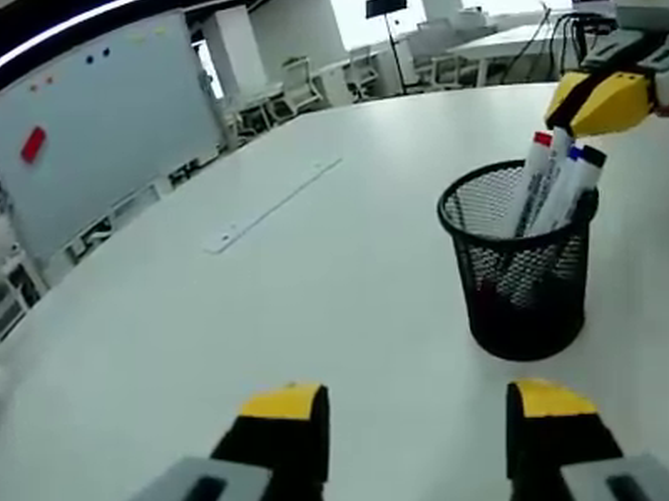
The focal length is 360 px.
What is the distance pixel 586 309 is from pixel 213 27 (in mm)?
7016

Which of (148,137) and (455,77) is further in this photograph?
(455,77)

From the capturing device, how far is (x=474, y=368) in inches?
7.93

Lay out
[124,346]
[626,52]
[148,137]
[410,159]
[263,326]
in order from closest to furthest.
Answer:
[626,52] → [263,326] → [124,346] → [410,159] → [148,137]

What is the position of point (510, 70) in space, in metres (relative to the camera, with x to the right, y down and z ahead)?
(1.309, -1.388, 2.207)

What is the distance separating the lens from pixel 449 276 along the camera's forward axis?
0.918 ft

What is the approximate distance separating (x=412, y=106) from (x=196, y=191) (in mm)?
591

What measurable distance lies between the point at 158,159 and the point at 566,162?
1.322 meters

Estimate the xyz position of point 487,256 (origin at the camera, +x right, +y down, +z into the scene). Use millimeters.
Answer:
(72, 4, 156)

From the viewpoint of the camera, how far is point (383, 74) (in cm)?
454.8

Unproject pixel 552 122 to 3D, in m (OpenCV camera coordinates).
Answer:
(0.122, -0.072, 0.163)

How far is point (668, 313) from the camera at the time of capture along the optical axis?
0.152m

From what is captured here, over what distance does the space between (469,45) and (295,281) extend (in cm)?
221.6

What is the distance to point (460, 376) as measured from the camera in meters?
0.202

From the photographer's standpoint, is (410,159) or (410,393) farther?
(410,159)

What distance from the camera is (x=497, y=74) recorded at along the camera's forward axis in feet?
7.202

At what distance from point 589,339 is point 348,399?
6.35 inches

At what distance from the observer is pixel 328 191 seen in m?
0.526

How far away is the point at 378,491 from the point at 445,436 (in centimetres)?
5.0

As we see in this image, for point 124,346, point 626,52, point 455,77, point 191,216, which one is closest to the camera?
point 626,52

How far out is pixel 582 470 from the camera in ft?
0.150

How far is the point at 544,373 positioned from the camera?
175 mm

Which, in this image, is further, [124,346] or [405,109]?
[405,109]
